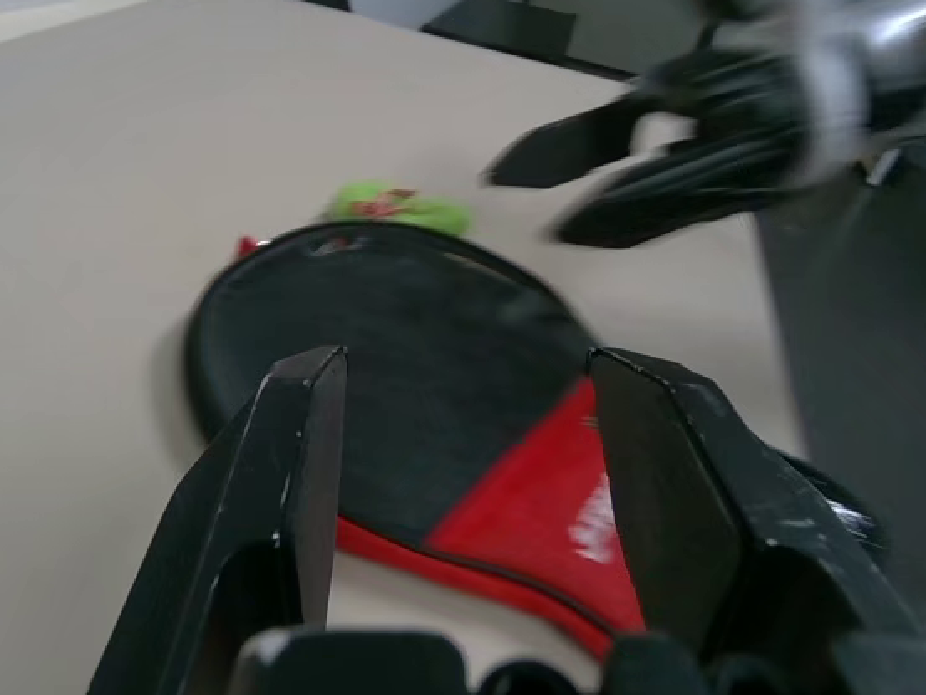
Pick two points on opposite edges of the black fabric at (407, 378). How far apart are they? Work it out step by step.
Physical size: about 15.0 cm
Endpoints: (220, 275), (519, 440)
Size in pixels = sqrt((519 - 220)^2 + (440 - 275)^2) = 342 px
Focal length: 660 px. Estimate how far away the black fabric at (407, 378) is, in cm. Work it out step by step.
Distance = focal length * physical size / size in pixels = 660 * 15.0 / 342 = 28.9 cm
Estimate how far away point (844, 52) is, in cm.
22.3
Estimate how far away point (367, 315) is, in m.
0.299
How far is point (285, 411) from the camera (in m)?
0.074
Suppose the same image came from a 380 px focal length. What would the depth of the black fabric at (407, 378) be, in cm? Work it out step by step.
Distance = focal length * physical size / size in pixels = 380 * 15.0 / 342 = 16.7 cm
